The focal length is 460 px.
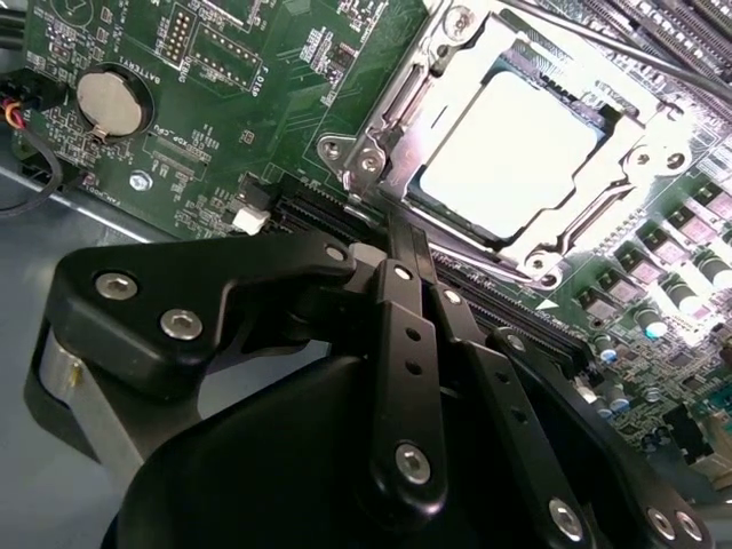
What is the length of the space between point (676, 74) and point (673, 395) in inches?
5.70

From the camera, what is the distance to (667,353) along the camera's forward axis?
0.622 ft

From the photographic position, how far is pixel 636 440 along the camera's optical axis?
223 mm

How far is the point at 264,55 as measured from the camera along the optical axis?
0.442 feet

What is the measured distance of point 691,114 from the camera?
13.4cm

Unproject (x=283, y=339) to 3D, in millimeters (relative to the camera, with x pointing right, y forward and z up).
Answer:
(-20, 110, -17)

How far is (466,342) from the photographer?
0.10 m

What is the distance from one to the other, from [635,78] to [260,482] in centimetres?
14.2

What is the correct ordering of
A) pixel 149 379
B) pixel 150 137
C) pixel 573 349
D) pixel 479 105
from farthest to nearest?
pixel 573 349, pixel 150 137, pixel 479 105, pixel 149 379

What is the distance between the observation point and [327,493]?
6.3cm

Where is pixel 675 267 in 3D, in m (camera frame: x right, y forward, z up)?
(0.114, 0.165, 0.001)

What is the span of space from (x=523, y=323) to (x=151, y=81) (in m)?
0.16

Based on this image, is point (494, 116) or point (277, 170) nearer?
point (494, 116)

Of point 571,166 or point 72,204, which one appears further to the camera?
point 72,204

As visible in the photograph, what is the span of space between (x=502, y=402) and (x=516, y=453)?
0.01 metres

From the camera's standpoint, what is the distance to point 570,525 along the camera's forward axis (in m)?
0.07

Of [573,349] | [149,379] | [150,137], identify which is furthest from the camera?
[573,349]

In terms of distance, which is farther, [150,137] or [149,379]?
[150,137]

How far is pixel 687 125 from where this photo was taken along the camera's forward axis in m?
0.14

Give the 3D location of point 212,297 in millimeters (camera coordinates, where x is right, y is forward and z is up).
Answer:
(-28, 82, -5)

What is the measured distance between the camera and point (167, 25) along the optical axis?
0.433ft

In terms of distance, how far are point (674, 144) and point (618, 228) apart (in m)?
0.03

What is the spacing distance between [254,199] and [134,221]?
59 millimetres
